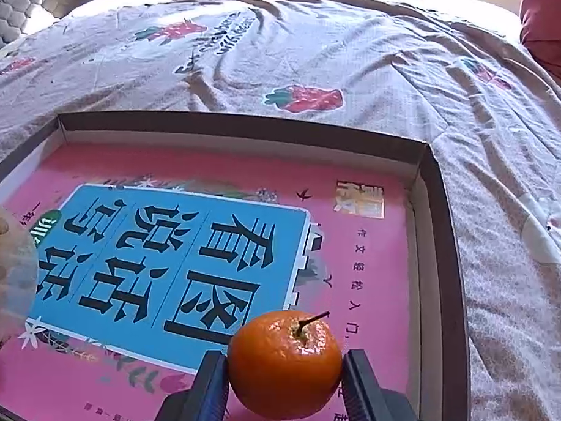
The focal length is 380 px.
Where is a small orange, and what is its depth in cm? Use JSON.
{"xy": [285, 367], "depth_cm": 10.8}
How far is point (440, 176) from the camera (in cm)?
20.5
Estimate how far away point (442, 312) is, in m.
0.158
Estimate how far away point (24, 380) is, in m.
0.139
